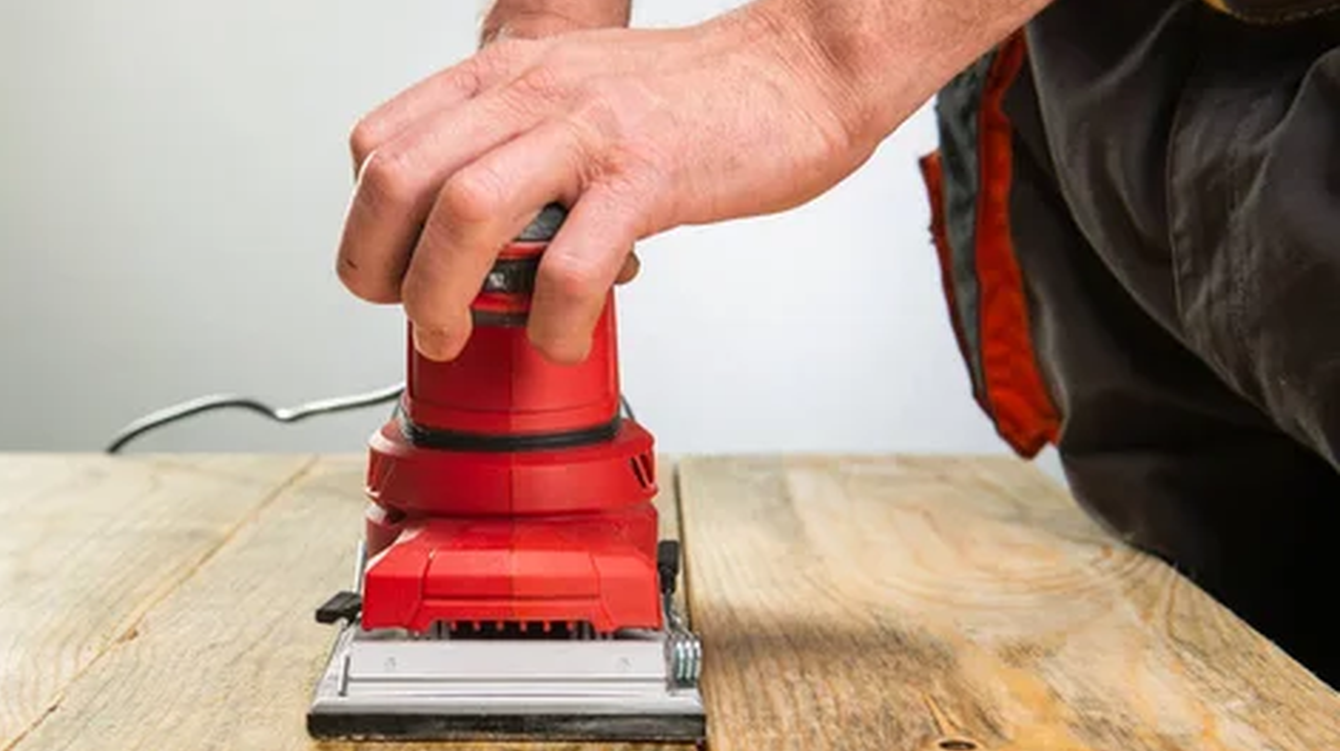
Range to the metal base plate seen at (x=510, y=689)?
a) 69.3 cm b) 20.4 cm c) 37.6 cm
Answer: a
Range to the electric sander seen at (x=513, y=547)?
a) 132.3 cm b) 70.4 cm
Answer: b
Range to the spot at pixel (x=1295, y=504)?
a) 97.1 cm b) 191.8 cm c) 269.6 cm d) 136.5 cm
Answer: a
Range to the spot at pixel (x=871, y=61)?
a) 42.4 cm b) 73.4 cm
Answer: b
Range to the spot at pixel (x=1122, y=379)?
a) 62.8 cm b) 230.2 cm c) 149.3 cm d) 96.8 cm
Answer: d
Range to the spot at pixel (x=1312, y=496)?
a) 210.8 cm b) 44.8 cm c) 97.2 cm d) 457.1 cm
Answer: c
